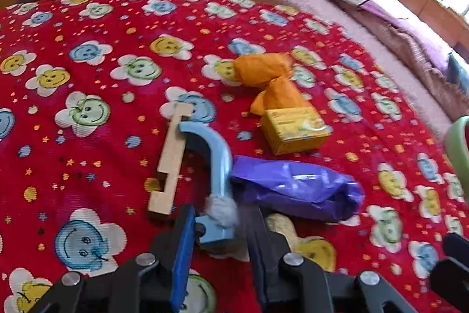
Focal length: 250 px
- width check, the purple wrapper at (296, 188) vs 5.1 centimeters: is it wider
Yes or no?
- no
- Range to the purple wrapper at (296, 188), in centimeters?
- 12.3 centimeters
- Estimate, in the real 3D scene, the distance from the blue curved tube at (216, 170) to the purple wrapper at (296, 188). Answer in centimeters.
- 4.2 centimeters
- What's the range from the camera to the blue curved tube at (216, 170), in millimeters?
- 129 millimeters
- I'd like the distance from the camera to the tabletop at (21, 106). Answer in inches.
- 5.4 inches
